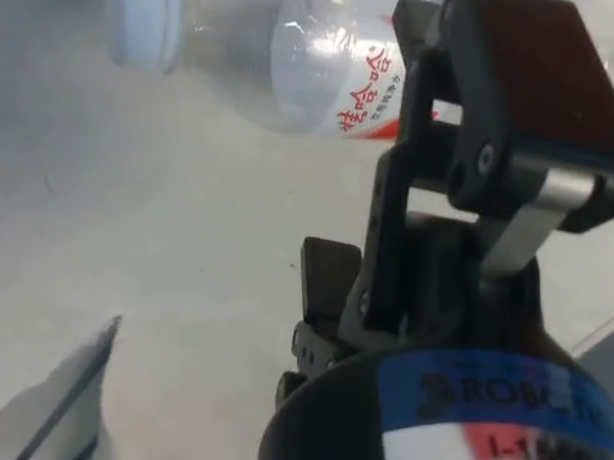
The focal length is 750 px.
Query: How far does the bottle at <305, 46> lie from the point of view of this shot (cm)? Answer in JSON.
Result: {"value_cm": 25.6}
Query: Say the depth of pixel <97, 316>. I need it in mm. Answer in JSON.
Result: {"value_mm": 410}
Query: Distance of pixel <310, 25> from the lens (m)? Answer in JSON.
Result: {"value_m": 0.255}
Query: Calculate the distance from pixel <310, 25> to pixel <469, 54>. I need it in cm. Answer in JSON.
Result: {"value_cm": 11.1}
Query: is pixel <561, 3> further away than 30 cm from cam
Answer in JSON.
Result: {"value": false}
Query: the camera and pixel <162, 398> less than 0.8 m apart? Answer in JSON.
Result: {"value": true}
